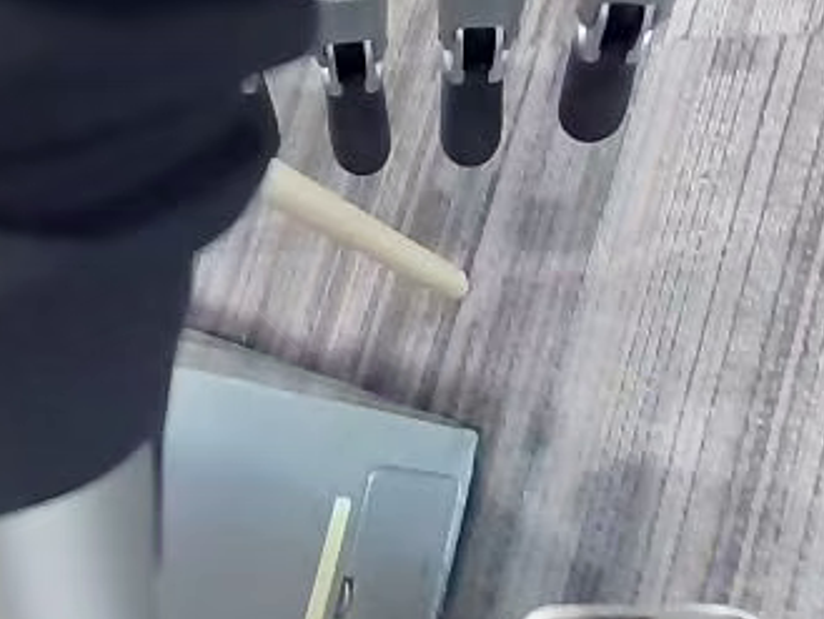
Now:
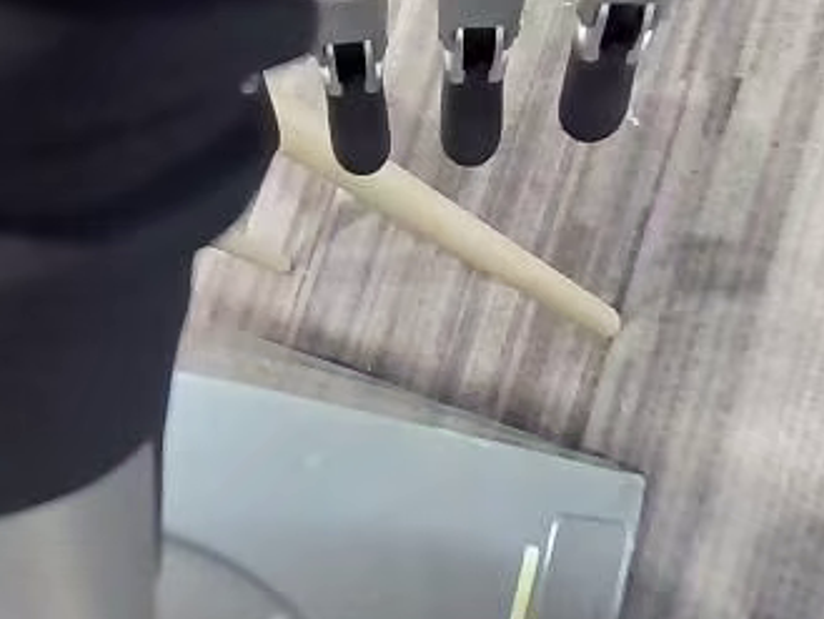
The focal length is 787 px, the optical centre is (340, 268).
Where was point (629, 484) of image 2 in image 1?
[462, 440]
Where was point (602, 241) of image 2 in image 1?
[456, 206]
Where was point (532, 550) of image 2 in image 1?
[342, 501]
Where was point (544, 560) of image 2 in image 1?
[359, 512]
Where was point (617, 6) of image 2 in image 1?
on the gripper
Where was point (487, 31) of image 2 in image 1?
on the gripper
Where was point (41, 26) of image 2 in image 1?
on the gripper
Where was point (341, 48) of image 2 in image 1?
on the gripper
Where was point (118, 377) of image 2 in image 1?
on the gripper
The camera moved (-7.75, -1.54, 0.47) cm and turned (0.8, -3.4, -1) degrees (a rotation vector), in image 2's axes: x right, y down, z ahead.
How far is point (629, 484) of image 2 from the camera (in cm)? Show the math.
In image 1: (462, 440)
Lens distortion: small
Without the rotation = (462, 440) rotated by (-0.8, 3.4, 1) degrees = (508, 456)
Parallax in x = 508 - 629 = -121 px
Pixels from centre = 508 - 340 = 168 px
Depth = (focal length * move right - pixels from centre * move ahead) / parallax = (787 * (-7.75) - 168 * 0.47) / (-121) = (-6099.25 - 78.96) / (-121) = -6178.21 / (-121) = 51.1 cm
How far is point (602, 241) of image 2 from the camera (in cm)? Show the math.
In image 1: (456, 206)
Lens distortion: small
Without the rotation = (456, 206) rotated by (-0.8, 3.4, 1) degrees = (505, 219)
Parallax in x = 505 - 602 = -97 px
Pixels from centre = 505 - 340 = 165 px
Depth = (focal length * move right - pixels from centre * move ahead) / parallax = (787 * (-7.75) - 165 * 0.47) / (-97) = (-6099.25 - 77.55) / (-97) = -6176.8 / (-97) = 63.7 cm
